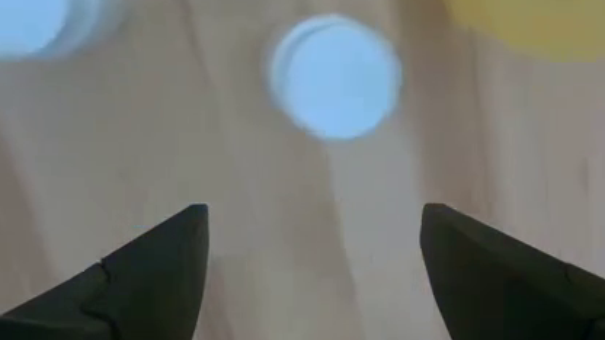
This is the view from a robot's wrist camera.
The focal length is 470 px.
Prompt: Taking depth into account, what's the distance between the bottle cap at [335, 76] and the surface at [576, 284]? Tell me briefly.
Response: Roughly 89 millimeters.

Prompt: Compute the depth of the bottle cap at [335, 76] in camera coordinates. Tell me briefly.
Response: About 142 millimeters.

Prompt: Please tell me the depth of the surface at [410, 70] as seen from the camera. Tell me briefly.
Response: It's about 218 millimeters away.

